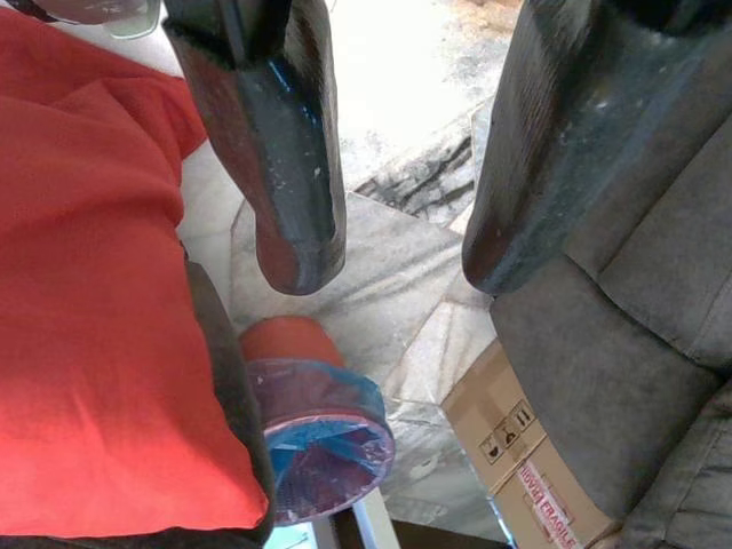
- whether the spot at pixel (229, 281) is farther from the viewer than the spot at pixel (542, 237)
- Yes.
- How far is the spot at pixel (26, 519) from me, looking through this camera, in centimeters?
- Maybe 19.8 centimeters.
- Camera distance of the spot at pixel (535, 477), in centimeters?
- It's 87.1 centimeters away.
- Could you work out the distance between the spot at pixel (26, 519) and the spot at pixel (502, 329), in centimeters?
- Estimated: 70.8 centimeters.
